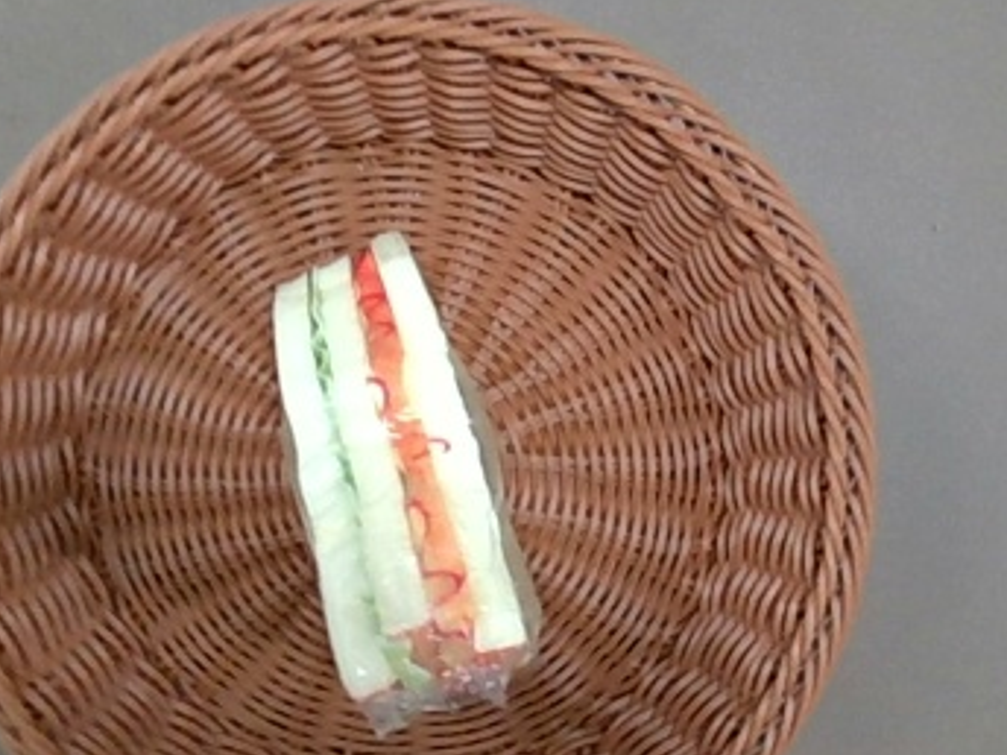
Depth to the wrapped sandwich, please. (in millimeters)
about 278 mm
